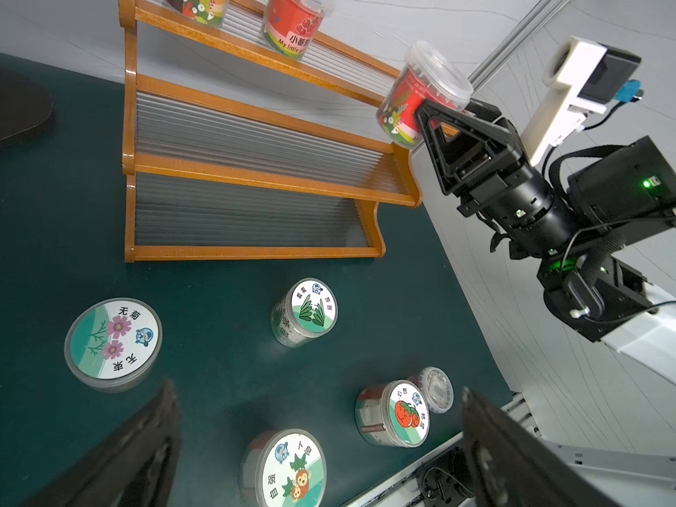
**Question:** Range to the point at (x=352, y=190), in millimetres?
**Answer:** 486 millimetres

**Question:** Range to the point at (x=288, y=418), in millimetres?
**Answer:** 427 millimetres

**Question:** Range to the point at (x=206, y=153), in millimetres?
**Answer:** 365 millimetres

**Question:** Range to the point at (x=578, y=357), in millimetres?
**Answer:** 651 millimetres

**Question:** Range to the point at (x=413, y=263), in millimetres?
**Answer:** 745 millimetres

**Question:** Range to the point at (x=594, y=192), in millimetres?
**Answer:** 263 millimetres

